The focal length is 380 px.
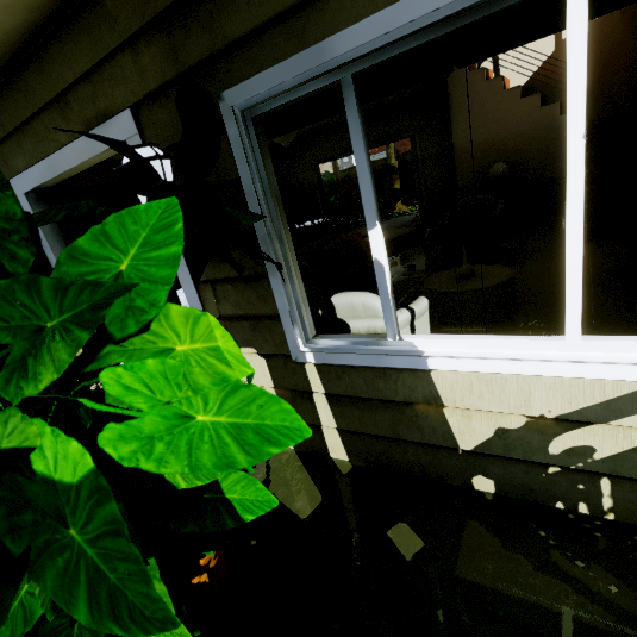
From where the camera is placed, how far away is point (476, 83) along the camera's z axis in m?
7.10

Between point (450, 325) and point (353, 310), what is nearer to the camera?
point (353, 310)

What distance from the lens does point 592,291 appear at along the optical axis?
12.8 feet

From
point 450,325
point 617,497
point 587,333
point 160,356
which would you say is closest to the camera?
point 160,356

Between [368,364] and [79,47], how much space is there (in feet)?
7.68

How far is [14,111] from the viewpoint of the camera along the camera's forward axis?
106 inches

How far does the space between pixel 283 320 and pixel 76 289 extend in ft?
5.26

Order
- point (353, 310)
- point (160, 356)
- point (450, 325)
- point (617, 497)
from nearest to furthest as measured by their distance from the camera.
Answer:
point (160, 356) → point (617, 497) → point (353, 310) → point (450, 325)

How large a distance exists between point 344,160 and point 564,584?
68597mm

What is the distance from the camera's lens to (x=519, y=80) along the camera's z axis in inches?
299

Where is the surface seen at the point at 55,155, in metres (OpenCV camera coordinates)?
(-1.80, -1.10, 2.62)

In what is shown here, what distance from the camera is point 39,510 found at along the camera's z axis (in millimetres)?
501

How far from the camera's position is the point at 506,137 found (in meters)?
7.17

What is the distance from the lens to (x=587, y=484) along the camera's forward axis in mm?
1651

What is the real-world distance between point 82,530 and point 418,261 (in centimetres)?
665

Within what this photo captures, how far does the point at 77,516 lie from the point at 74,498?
3 centimetres

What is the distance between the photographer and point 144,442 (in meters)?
0.61

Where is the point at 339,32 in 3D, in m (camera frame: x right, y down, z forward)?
(0.08, -1.04, 1.46)

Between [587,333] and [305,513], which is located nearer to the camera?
[305,513]

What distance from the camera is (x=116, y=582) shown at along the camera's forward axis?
0.50m

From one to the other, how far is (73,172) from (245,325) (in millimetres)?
1737

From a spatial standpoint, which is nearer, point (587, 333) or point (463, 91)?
point (587, 333)

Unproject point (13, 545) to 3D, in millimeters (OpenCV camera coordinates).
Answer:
(-403, 302, 477)
